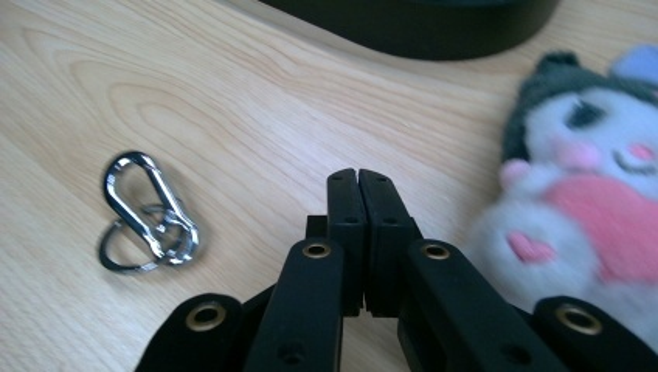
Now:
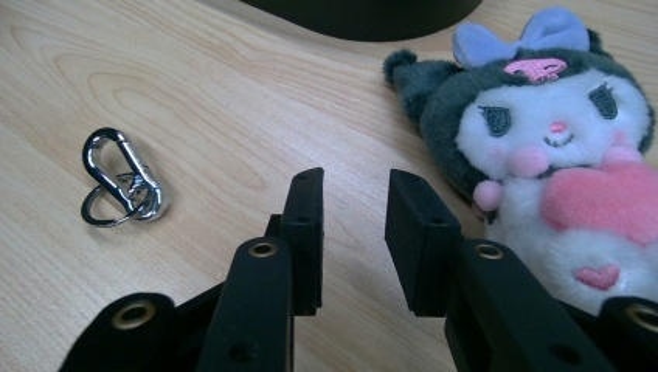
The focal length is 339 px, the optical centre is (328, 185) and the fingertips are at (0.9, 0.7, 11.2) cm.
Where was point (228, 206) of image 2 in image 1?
[275, 251]
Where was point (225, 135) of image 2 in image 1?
[269, 163]
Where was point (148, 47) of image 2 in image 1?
[177, 56]
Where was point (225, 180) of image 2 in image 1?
[270, 218]
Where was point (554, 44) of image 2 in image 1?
out of view
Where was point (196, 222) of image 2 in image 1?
[236, 269]
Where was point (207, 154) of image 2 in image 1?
[247, 184]
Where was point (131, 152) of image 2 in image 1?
[162, 182]
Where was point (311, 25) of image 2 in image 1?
[361, 40]
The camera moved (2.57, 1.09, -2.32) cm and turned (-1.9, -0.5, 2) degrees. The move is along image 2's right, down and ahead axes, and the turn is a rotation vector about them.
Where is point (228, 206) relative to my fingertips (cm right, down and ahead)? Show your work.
Match in image 1: (275, 251)
Lens distortion: small
Corrected for the turn = (275, 251) rotated by (1.9, 0.5, -2) degrees = (280, 241)
Shift in x = 280 − 228 = 52 px
Pixels from centre = 280 − 328 = -48 px
Depth = (focal length × move right − pixels from centre × move ahead) ÷ shift = (339 × 2.57 − (-48) × (-2.32)) ÷ 52 = (871.23 − 111.36) ÷ 52 = 759.87 ÷ 52 = 14.6 cm
Right of the camera = (x − centre x) × depth ÷ focal length = (228 − 328) × 14.6 ÷ 339 = -4.3 cm
Down from the camera = (y − centre y) × depth ÷ focal length = (206 − 185) × 14.6 ÷ 339 = 0.9 cm
Offset = (right, down, depth) − fingertips = (-4.3, 0.9, 14.6) − (0.9, 0.7, 11.2) = (-5.2, 0.2, 3.4) cm
Would closing now pinch that exact spot? no
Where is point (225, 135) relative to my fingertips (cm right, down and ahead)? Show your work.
Match in image 1: (269, 163)
Lens distortion: small
Corrected for the turn = (269, 163) rotated by (1.9, 0.5, -2) degrees = (271, 154)
Shift in x = 271 − 225 = 46 px
Pixels from centre = 271 − 328 = -57 px
Depth = (focal length × move right − pixels from centre × move ahead) ÷ shift = (339 × 2.57 − (-57) × (-2.32)) ÷ 46 = (871.23 − 132.24) ÷ 46 = 738.99 ÷ 46 = 16.1 cm
Right of the camera = (x − centre x) × depth ÷ focal length = (225 − 328) × 16.1 ÷ 339 = -4.9 cm
Down from the camera = (y − centre y) × depth ÷ focal length = (135 − 185) × 16.1 ÷ 339 = -2.4 cm
Offset = (right, down, depth) − fingertips = (-4.9, -2.4, 16.1) − (0.9, 0.7, 11.2) = (-5.8, -3.1, 4.9) cm
Would closing now pinch that exact spot? no
